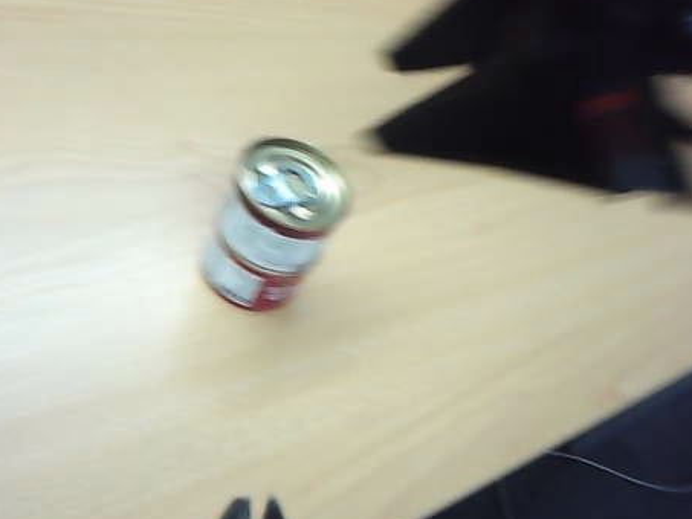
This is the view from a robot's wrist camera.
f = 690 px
The straight-line distance between the surface at x=217, y=513 and the surface at x=278, y=461 is thirty-seven millimetres.
The estimated depth of the surface at x=37, y=277 from the camera is three hundred twenty-two millimetres.
The segment joining the surface at x=260, y=260 and the surface at x=37, y=277 has a length of one hundred four millimetres.
From the camera, the surface at x=523, y=391 is more distant than the surface at x=217, y=513 by one hundred twelve millimetres.
The surface at x=278, y=461 appears at a camera distance of three hundred eighteen millimetres.
The scene depth at the surface at x=42, y=107 is three hundred eighty-three millimetres.
The surface at x=260, y=260 has a depth from the camera of three hundred thirty millimetres.
From the lens, the surface at x=491, y=182 is about five hundred sixteen millimetres away.
